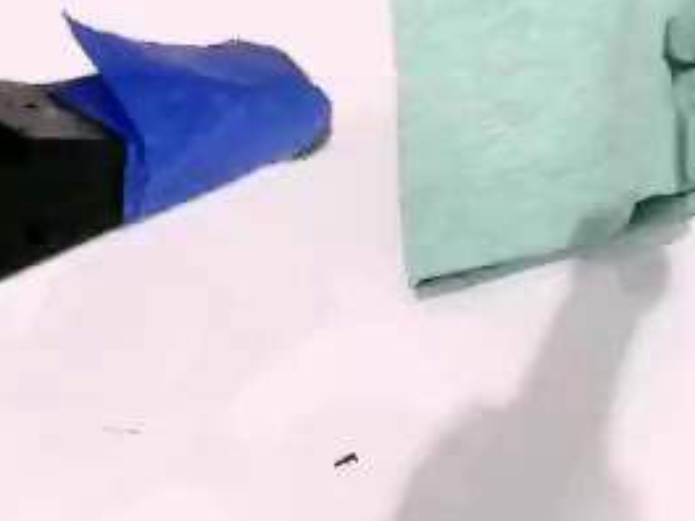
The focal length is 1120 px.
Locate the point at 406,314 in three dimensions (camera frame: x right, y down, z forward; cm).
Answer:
(1.0, 1.0, 19.3)

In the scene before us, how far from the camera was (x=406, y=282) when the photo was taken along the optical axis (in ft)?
0.634

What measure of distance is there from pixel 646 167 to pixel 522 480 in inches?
2.19

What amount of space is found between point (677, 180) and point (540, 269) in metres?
0.030

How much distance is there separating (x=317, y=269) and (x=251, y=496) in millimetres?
45

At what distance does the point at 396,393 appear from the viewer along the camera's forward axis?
0.192 m

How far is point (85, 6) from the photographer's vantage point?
0.261 m

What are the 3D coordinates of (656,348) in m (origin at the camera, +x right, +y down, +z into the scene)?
(0.045, 0.014, 0.164)

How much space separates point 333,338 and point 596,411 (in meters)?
0.052

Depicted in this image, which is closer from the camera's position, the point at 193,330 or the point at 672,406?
the point at 672,406

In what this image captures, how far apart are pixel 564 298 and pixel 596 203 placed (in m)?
0.019

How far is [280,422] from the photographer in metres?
0.206

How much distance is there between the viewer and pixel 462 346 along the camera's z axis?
0.185 m

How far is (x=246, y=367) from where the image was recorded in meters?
0.214

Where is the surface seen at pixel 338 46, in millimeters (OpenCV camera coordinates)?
(-2, -45, 210)

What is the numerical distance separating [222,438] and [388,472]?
3.8cm

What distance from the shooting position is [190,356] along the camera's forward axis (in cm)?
22.3

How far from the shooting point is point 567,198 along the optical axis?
0.543 ft

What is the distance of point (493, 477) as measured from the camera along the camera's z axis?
178 mm
